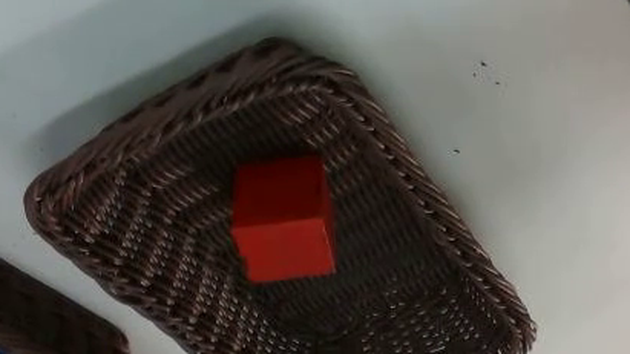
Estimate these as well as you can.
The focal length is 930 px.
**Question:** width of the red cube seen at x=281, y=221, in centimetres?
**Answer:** Probably around 5.4 centimeters.

